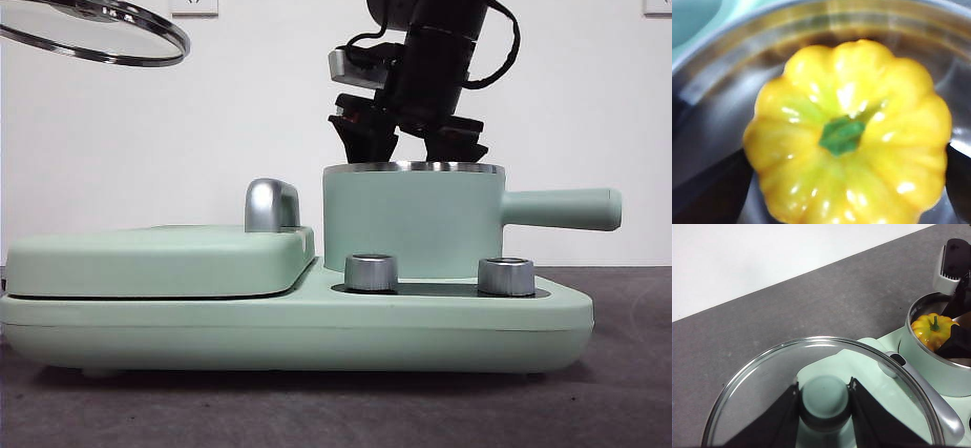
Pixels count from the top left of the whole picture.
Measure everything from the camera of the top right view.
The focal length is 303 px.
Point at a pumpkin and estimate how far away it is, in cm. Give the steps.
Location: (848, 140)
Edges: (744, 142), (947, 142)
Size in pixels = 947 - 744 = 203 px
Actual size: about 7.2 cm
Depth = focal length * actual size / size in pixels = 303 * 7.2 / 203 = 10.7 cm
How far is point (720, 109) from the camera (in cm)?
13.1
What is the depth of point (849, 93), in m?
0.111
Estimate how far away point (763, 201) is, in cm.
14.7
